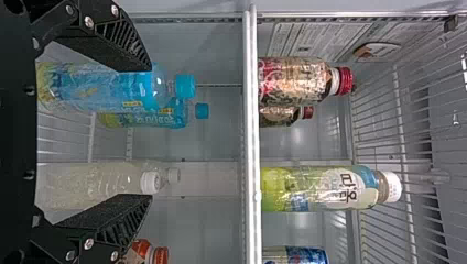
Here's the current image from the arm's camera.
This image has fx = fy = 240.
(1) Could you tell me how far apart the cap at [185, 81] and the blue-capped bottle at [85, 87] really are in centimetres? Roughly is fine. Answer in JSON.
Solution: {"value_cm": 12}
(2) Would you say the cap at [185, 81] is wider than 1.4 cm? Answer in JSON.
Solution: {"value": true}
